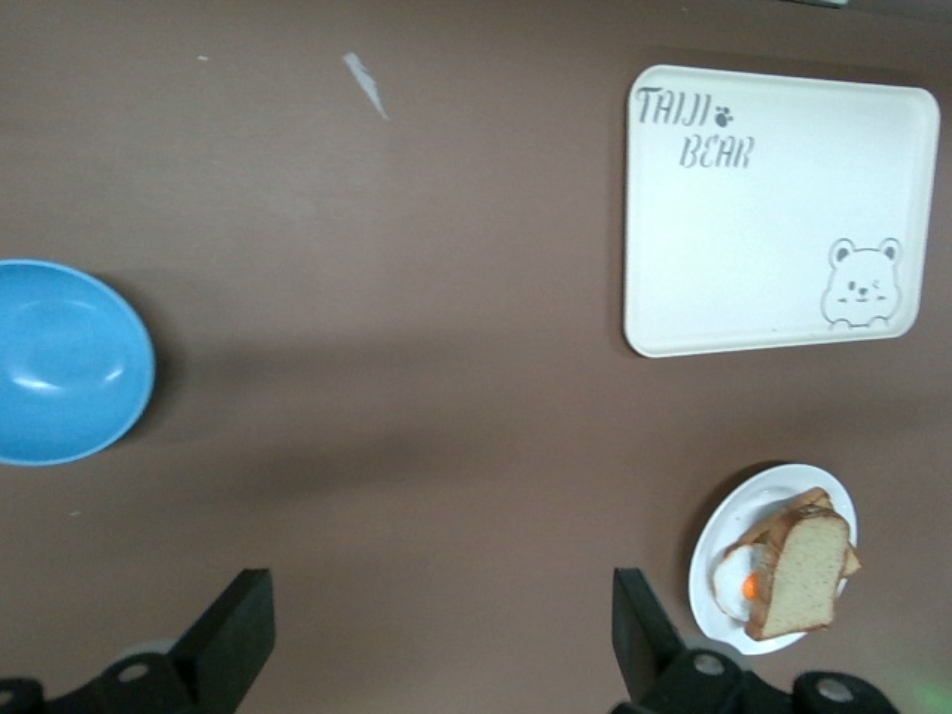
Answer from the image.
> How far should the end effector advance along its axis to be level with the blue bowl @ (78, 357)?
Looks like 0.245 m.
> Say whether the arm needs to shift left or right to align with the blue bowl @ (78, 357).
I'm going with left.
